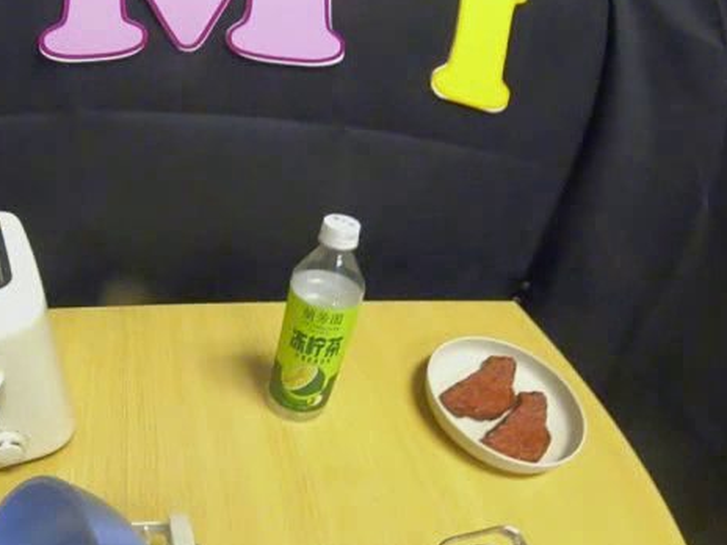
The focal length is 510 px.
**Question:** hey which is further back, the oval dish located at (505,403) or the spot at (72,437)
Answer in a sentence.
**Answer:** It would be the oval dish located at (505,403).

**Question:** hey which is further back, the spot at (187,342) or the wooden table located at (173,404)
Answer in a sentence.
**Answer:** It would be the spot at (187,342).

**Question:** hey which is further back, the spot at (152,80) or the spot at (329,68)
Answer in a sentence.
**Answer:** It would be the spot at (329,68).

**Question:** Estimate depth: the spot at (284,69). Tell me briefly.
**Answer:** Around 56.1 cm.

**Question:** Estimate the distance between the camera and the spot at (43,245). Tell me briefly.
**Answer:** About 51.9 cm from the camera.

